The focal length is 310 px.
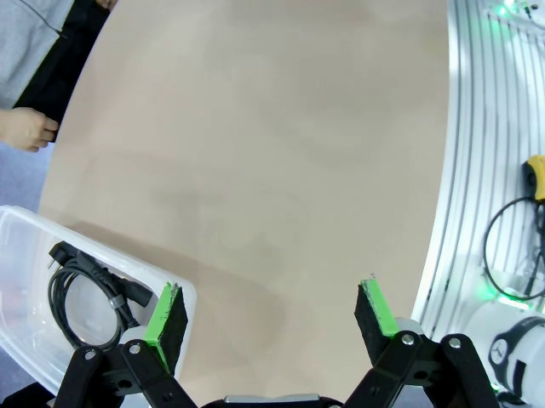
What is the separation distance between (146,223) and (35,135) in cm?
39.8

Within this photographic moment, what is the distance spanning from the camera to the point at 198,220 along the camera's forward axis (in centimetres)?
38.5

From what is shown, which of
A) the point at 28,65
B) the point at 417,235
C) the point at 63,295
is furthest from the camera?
the point at 28,65

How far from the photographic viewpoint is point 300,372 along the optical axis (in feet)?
1.139

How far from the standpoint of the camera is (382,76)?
0.369m

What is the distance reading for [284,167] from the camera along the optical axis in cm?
37.6

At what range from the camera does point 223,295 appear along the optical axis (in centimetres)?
37.1

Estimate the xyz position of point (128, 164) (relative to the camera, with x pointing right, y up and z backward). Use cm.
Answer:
(-20.7, 6.4, -40.9)

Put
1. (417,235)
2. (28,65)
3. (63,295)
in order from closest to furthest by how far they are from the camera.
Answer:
(417,235)
(63,295)
(28,65)

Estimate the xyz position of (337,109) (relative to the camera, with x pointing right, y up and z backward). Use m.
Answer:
(0.084, 0.127, -0.374)

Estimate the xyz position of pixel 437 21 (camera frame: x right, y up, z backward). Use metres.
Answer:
(0.255, 0.289, -0.365)

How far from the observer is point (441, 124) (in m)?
0.352

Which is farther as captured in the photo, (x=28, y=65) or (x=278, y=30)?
(x=28, y=65)

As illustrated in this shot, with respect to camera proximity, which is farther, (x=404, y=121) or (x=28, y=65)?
(x=28, y=65)

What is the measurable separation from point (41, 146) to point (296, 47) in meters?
0.589

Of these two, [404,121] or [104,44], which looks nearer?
[404,121]

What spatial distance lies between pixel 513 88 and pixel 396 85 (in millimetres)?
376

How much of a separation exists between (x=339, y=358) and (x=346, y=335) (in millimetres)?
31

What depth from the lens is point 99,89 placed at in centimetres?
43.5

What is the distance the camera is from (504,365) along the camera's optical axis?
303 mm

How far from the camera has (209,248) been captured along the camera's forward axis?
14.94 inches

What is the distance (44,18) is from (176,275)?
1.960 ft

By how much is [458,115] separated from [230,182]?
441 mm
